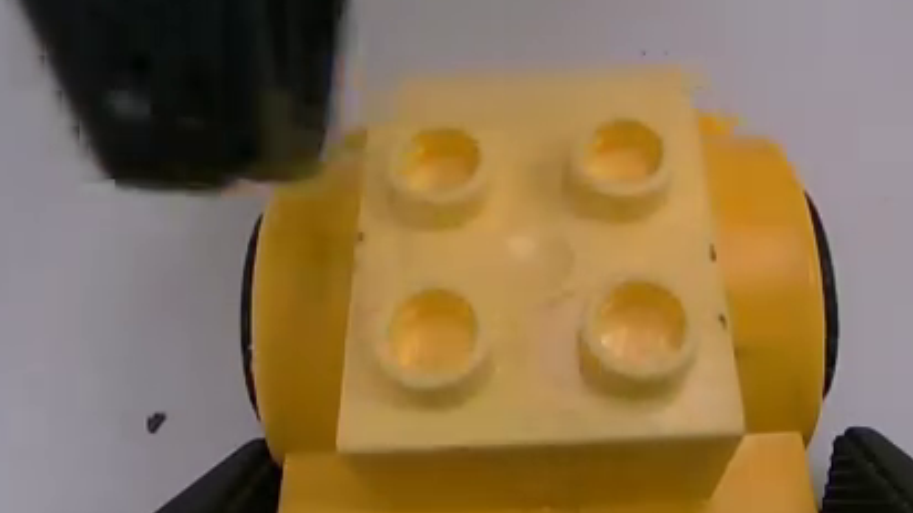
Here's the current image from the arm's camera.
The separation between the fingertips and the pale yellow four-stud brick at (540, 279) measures 3 cm.
